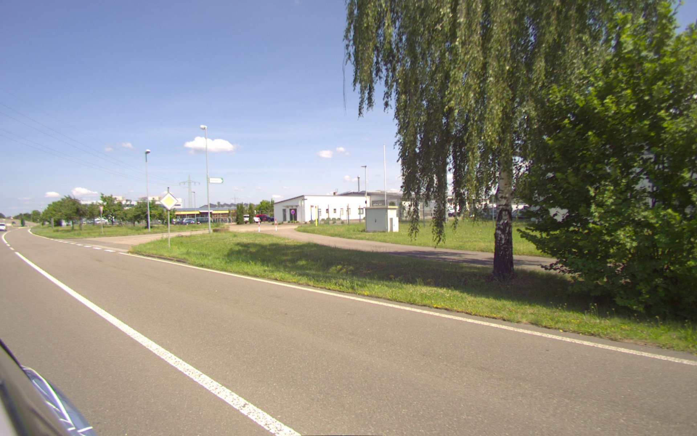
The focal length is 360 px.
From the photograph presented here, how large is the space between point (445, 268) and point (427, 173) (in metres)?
2.52

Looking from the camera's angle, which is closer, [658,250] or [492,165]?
[658,250]

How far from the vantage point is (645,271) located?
17.8 ft

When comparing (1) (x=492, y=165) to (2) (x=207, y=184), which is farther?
(2) (x=207, y=184)

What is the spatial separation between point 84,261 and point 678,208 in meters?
18.3

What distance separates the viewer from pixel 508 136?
735 centimetres

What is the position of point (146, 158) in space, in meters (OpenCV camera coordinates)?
(-20.27, -5.79, 37.30)

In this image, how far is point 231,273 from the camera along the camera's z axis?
10458mm

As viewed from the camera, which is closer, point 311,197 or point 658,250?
point 658,250

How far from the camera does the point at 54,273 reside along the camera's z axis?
11.3 m

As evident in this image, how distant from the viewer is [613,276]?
5964 mm

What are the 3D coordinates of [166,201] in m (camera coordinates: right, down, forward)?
(-8.42, -0.73, 17.22)

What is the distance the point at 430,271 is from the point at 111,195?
75.5 metres

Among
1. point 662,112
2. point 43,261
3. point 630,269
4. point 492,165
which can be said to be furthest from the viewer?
point 43,261

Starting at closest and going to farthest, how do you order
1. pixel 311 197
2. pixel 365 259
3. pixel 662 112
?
pixel 662 112 < pixel 365 259 < pixel 311 197

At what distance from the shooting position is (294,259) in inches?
535

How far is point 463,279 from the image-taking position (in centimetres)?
893

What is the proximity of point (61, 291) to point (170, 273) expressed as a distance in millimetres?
2839

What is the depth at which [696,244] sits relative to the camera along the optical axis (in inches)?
199

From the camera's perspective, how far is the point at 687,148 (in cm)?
504

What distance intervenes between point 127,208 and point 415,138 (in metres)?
59.4

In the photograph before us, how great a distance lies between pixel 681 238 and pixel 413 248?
34.3ft

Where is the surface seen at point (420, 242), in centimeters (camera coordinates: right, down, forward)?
(356, 115, 1667)
